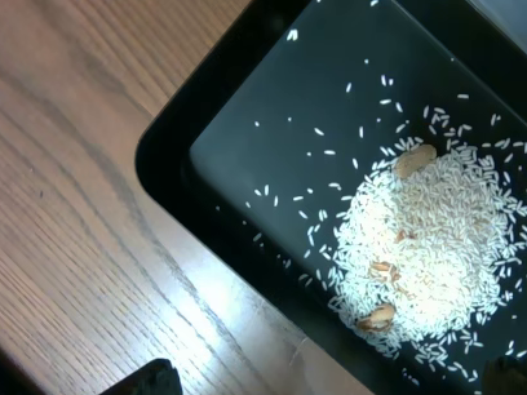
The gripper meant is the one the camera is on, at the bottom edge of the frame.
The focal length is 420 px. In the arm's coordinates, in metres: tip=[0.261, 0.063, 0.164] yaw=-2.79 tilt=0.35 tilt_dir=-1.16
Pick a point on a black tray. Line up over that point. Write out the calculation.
Black tray: at (211, 158)
Spot straight below the gripper: (331, 257)
Offset right in the image ≈ -0.076 m
Offset up in the image ≈ 0.062 m
Image right, in the arm's axes = (cos(yaw), sin(yaw)) = (cos(-2.79), sin(-2.79)) = (-0.939, -0.344)
Image up, in the arm's axes = (-sin(yaw), cos(yaw)) = (0.344, -0.939)
Move = offset right × image right + offset up × image up = -0.076 × (-0.939, -0.344) + 0.062 × (0.344, -0.939) = (0.093, -0.032) m
Goal = tip + move = (0.261, 0.063) + (0.093, -0.032) = (0.354, 0.031) m
Distance to move = √(0.093² + (-0.032)²) = 0.098 m
Already lined up (within 0.02 m)? 0.098 ≥ 0.02, so no
